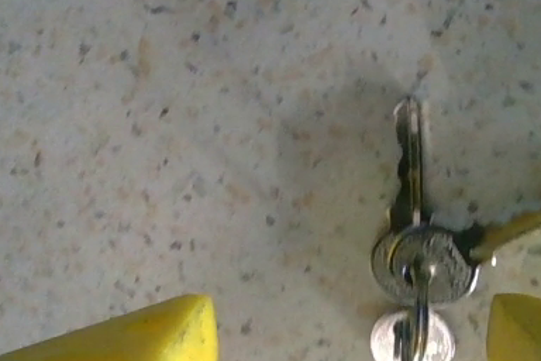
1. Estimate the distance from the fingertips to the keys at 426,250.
About 0.8in
